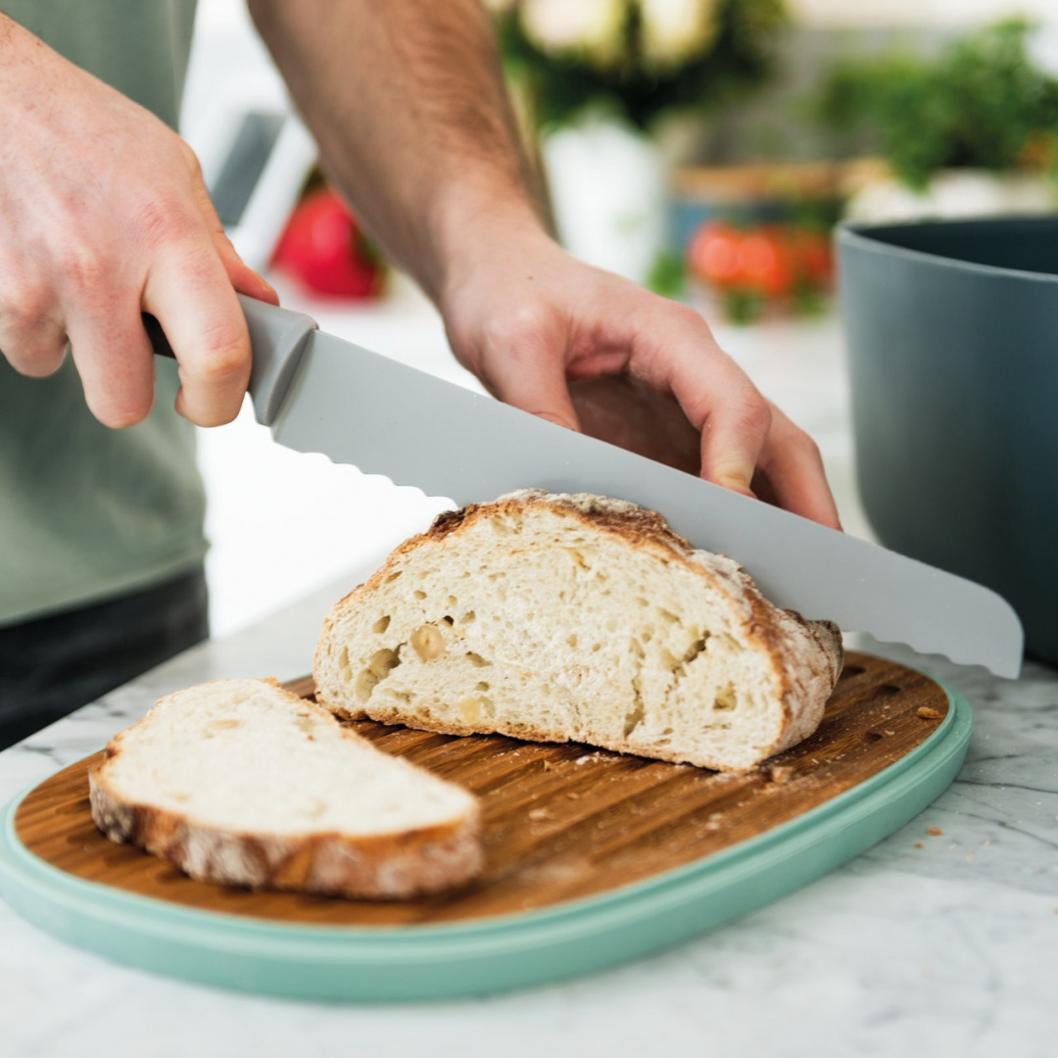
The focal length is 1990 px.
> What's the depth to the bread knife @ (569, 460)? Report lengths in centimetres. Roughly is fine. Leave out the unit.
56
